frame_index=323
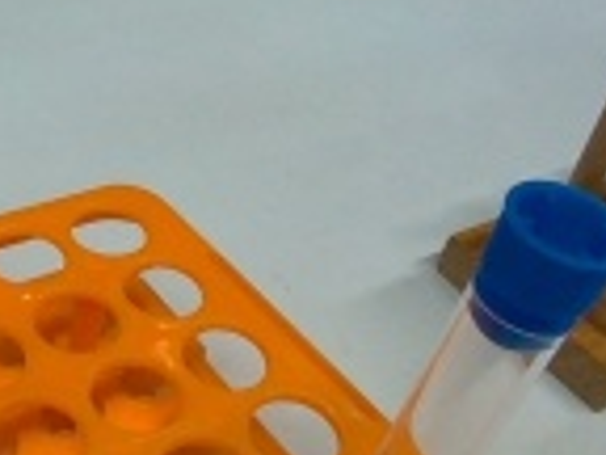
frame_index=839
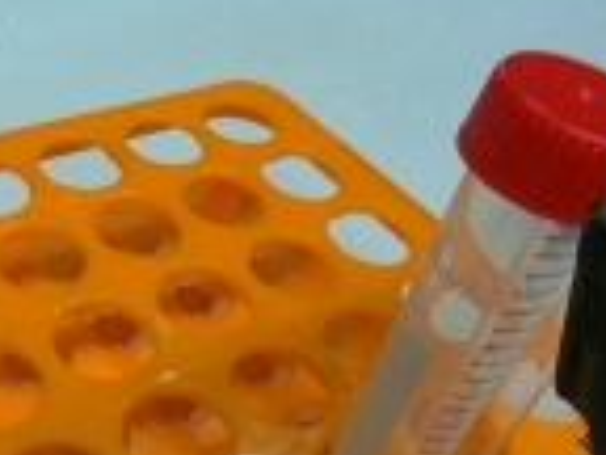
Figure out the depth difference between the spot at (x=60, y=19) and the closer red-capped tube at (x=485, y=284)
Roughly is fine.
around 8 inches
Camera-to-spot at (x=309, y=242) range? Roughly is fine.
around 8 inches
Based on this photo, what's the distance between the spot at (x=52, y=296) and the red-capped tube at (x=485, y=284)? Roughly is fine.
around 3 inches
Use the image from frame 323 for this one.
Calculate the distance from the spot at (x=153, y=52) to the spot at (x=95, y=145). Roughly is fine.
around 3 inches
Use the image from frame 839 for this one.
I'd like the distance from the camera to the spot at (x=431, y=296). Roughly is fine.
around 5 inches
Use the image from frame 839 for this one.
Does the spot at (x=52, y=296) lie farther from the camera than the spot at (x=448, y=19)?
nope
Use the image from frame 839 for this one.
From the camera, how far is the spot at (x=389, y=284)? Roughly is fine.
around 8 inches
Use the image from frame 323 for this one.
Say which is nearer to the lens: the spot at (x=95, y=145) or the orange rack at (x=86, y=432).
the orange rack at (x=86, y=432)
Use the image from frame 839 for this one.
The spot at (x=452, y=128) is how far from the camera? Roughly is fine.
around 13 inches
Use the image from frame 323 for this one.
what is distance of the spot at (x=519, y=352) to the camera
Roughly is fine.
around 5 inches
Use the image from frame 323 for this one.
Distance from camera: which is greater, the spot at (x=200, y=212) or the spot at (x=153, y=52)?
the spot at (x=153, y=52)
